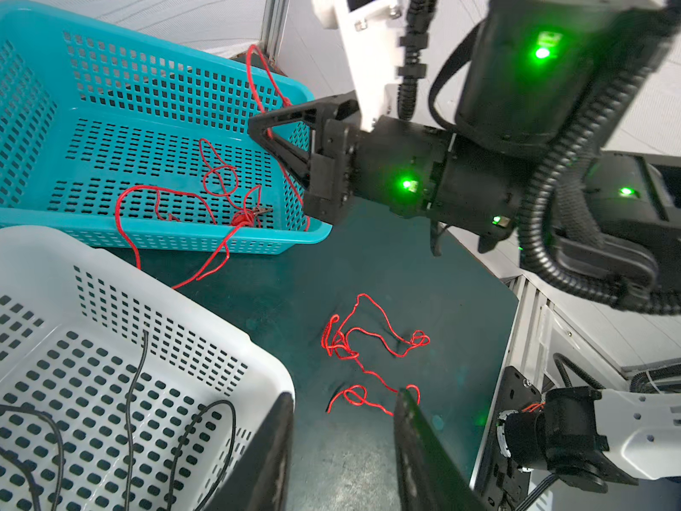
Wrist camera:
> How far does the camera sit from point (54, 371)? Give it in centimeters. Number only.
26.8
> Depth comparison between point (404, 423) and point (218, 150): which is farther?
point (218, 150)
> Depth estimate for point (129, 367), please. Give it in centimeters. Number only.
29.0
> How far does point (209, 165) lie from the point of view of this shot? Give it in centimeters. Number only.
42.9
